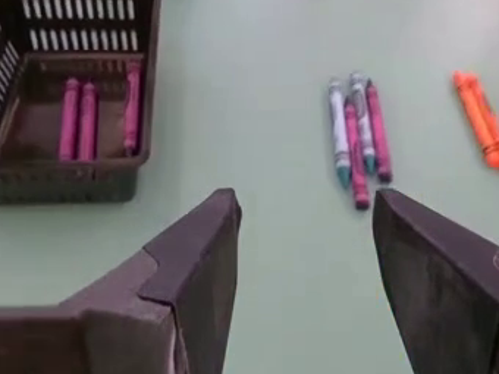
[request] If a crop mistakenly cut the purple crayon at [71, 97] out of the photo, which half was removed, right or left?
[reply] Left
[request] Does the purple crayon come after or before the image centre in a left-to-right scan?
[reply] Before
